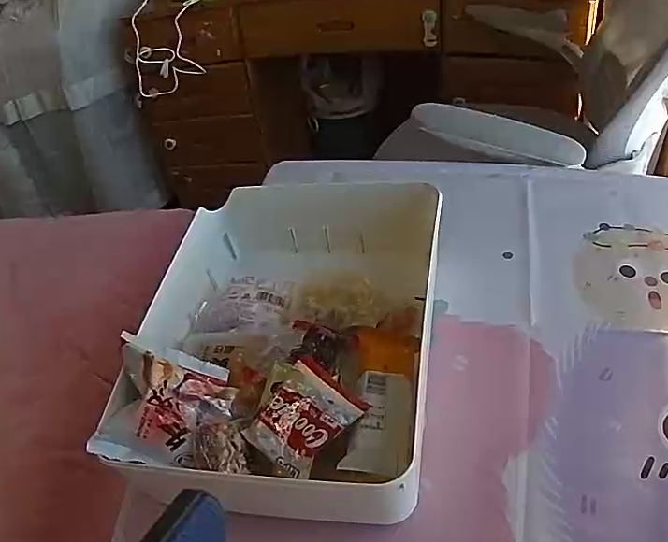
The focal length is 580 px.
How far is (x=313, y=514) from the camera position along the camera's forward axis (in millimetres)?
390

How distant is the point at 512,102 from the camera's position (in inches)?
50.80

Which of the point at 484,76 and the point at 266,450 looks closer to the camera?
the point at 266,450

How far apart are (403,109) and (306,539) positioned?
1.54 metres

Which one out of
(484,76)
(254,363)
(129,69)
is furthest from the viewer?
(129,69)

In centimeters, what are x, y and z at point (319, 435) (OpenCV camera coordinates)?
(-1.2, 11.5, 39.4)

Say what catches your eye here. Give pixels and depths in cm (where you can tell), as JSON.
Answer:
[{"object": "white plastic bin", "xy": [412, 298]}, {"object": "grey office chair", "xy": [631, 73]}, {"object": "wooden desk", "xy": [361, 18], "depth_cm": 124.7}, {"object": "red cookie bag", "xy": [300, 420], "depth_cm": 40.7}, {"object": "cartoon-monster cloth", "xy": [652, 448], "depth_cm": 39.6}]

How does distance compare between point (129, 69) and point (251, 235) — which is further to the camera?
point (129, 69)

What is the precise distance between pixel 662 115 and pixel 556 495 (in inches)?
26.54

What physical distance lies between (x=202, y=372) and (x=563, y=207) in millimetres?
437

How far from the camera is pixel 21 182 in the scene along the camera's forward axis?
5.526 feet

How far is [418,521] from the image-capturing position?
39.7 centimetres

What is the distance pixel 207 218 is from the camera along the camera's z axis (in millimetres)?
597

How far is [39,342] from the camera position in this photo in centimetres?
80.9

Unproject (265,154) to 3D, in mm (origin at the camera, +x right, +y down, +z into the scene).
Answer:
(-199, -324, 1589)

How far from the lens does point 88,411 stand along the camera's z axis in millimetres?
698

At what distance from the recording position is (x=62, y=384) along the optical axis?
0.74 m

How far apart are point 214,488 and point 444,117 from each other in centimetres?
54.4
